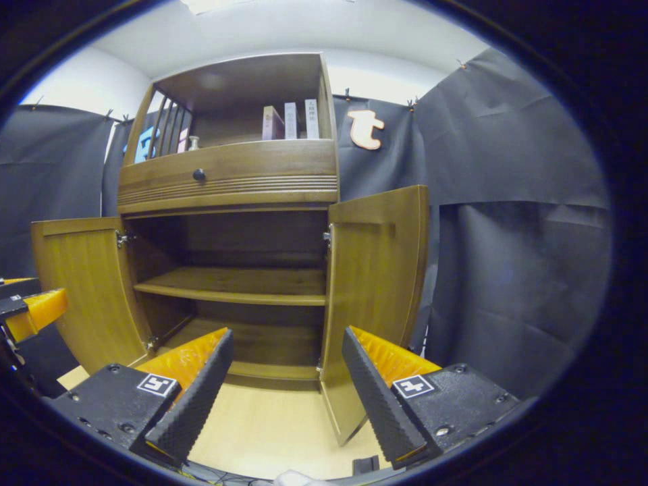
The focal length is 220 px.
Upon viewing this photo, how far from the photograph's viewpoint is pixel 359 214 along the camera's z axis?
218 millimetres

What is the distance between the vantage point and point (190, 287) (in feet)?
1.280

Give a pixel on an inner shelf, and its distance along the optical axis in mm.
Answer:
[237,283], 437 mm

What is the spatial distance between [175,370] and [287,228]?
0.591 metres

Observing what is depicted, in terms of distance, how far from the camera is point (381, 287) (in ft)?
0.549

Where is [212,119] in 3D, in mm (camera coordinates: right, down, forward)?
(-477, -654, 733)

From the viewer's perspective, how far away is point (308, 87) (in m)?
0.571

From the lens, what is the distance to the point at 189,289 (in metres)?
0.378

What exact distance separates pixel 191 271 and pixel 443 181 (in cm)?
119.8

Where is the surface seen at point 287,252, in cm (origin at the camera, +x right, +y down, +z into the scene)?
(-11.2, 3.4, 65.1)

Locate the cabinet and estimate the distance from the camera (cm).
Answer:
[234, 175], 32.3 cm

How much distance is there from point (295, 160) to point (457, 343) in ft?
3.565

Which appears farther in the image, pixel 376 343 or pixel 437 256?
pixel 437 256

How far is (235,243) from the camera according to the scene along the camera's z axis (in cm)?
62.8

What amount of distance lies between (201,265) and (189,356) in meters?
0.573

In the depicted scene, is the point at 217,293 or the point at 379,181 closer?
the point at 217,293

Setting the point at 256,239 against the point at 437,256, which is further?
the point at 437,256

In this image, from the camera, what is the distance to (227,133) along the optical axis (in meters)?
0.758

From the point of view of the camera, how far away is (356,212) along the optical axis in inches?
8.86
